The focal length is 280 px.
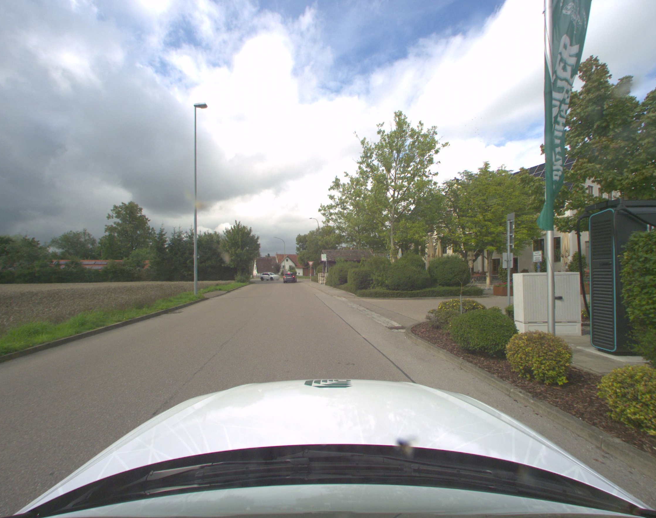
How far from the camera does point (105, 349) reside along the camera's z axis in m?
6.00

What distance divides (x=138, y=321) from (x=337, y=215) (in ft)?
96.9

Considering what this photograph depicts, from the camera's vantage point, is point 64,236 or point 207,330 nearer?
point 207,330

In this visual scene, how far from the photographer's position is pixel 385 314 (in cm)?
989

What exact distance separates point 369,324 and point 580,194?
7181 mm

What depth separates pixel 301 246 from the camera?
199ft

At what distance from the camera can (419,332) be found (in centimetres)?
654

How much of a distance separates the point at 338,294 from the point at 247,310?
7.29 meters

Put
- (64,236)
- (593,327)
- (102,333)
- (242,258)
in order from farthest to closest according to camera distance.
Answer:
1. (64,236)
2. (242,258)
3. (102,333)
4. (593,327)

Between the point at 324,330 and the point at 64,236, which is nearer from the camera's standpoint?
the point at 324,330

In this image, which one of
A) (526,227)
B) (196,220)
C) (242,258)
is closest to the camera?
(196,220)

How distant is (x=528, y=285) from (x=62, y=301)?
14979 mm

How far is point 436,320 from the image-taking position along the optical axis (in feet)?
23.0

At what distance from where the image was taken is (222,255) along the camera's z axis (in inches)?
1695

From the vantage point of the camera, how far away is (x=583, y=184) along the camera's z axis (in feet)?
27.7

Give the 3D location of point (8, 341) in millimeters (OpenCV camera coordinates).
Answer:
(-6915, 1758, 5961)

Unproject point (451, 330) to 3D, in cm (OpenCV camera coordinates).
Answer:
(215, 123, 492)

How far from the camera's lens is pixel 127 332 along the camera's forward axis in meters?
7.86

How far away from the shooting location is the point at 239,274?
44043mm

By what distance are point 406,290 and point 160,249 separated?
1613 inches

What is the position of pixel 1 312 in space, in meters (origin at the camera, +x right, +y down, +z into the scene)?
(-9.06, 1.47, 7.67)

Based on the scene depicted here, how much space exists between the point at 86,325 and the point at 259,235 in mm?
38477

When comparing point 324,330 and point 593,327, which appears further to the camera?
point 324,330
